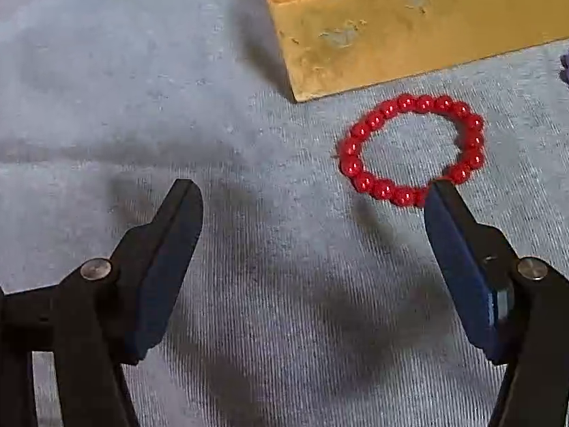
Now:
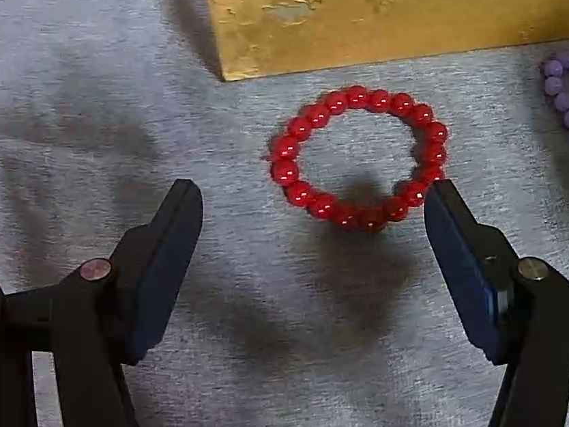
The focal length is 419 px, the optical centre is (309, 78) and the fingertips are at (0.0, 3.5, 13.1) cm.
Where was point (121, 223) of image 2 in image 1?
[215, 220]
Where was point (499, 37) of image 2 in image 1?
[523, 39]
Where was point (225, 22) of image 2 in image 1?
[291, 50]
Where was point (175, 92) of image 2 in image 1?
[255, 114]
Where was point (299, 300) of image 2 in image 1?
[368, 267]
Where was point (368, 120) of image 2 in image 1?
[417, 120]
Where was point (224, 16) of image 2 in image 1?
[289, 45]
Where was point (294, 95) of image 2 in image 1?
[354, 107]
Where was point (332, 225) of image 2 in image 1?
[393, 204]
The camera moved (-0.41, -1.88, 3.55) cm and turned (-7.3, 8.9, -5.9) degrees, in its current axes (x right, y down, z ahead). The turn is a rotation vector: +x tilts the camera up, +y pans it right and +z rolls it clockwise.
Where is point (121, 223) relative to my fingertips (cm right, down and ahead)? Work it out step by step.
Same point in image 1: (215, 220)
Lens distortion: too large to triangulate
Estimated depth ≈ 13.6 cm
Right of the camera ≈ -6.9 cm
Down from the camera ≈ 5.3 cm
From the fingertips = (right, down, depth) - fingertips = (-6.9, 5.3, 13.6) - (0.0, 3.5, 13.1) = (-6.9, 1.8, 0.5) cm
Between the fingers? no
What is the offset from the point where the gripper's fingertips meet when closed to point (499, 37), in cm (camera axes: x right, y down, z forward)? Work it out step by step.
Same point in image 1: (523, 39)
Lens distortion: too large to triangulate
Estimated depth ≈ 18.1 cm
Right of the camera ≈ 8.9 cm
Down from the camera ≈ -1.9 cm
From the fingertips = (right, down, depth) - fingertips = (8.9, -1.9, 18.1) - (0.0, 3.5, 13.1) = (8.9, -5.4, 5.0) cm
Between the fingers? no
